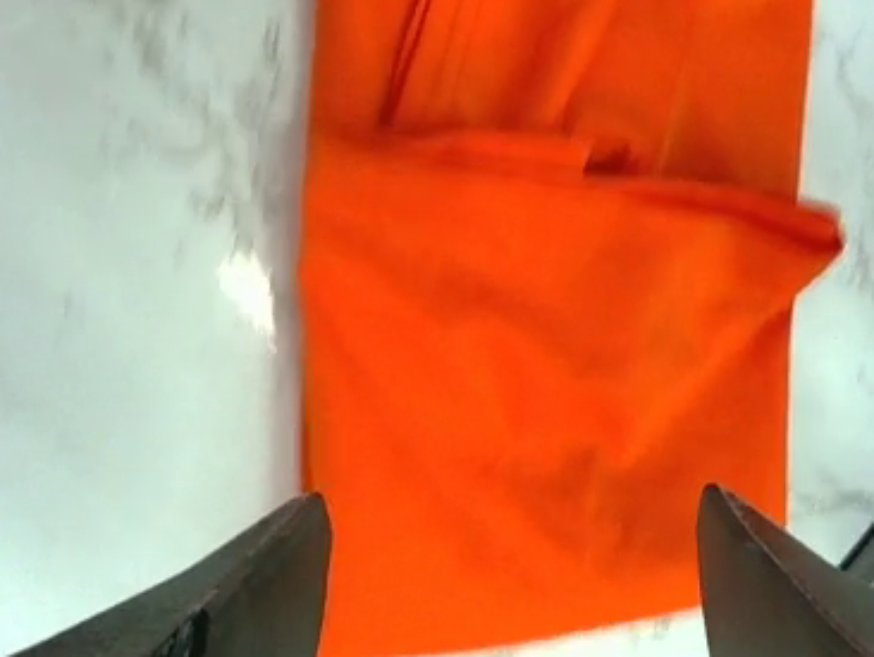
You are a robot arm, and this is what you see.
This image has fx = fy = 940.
Can you tell how far the orange cloth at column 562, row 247 is from the camera? (in centimetres) Tell me briefly. Answer: Roughly 34.2 cm.
Does the orange cloth lie on the left-hand or right-hand side of the gripper? Tell me briefly. Answer: Right for the orange cloth.
